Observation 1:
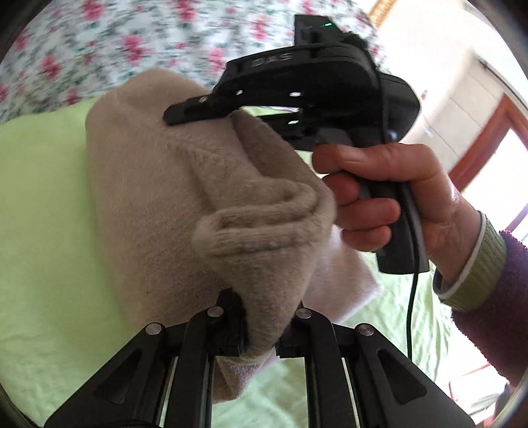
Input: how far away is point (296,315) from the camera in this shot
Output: 7.2 cm
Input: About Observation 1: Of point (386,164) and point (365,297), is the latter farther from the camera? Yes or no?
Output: yes
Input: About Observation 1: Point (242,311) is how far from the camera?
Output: 7.5 cm
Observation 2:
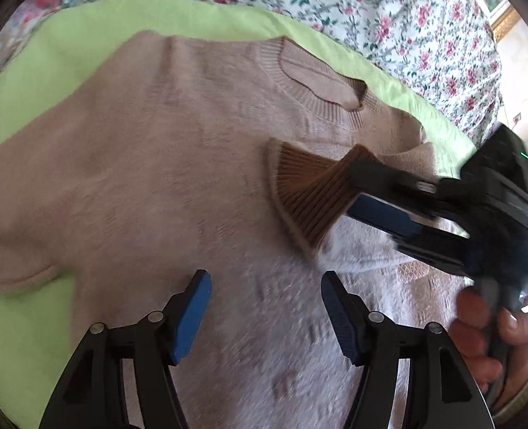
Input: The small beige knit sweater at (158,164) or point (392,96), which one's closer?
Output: the small beige knit sweater at (158,164)
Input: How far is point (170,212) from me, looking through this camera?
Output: 13.0 cm
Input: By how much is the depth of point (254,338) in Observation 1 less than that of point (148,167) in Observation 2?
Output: 5.9 cm
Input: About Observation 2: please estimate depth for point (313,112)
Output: 22.1 cm
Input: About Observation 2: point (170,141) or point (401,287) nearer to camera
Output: point (170,141)
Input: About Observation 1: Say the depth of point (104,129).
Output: 13.0 cm
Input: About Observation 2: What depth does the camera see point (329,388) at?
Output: 12.4 cm
